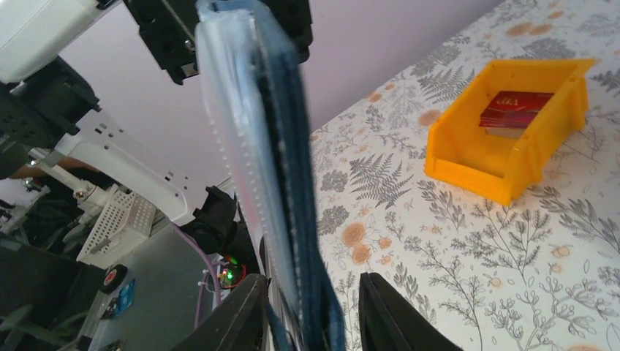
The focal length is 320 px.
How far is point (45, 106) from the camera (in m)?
0.361
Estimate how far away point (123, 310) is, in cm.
71.8
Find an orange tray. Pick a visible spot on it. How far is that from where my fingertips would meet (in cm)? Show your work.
Where the fingertips would meet: at (317, 289), depth ≈ 9.5 cm
Orange tray: at (497, 157), depth ≈ 41.9 cm
Forward = object depth - fingertip depth = 41.9 - 9.5 = 32.4 cm
Right of the fingertips ≈ 24.9 cm
Down from the fingertips ≈ -6.2 cm
Total distance = sqrt(forward^2 + right^2 + down^2) = sqrt(32.4^2 + 24.9^2 + (-6.2)^2) = 41.3 cm
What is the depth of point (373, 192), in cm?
51.5
